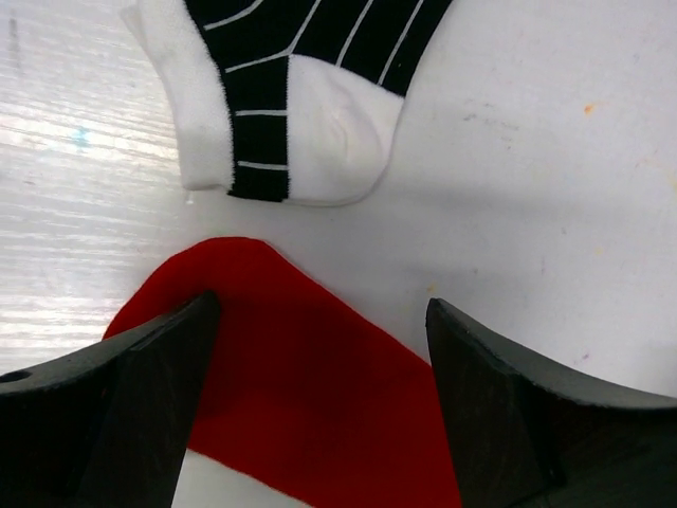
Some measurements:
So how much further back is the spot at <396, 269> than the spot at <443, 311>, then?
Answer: My estimate is 45 millimeters.
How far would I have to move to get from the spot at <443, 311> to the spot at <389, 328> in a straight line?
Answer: I'd say 52 millimeters.
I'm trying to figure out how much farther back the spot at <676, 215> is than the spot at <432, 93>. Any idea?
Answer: It's 41 millimeters deeper.
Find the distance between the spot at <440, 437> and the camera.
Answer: About 185 millimeters from the camera.
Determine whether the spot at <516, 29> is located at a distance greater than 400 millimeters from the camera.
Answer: No.
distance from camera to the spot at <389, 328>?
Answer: It's about 177 millimeters away.
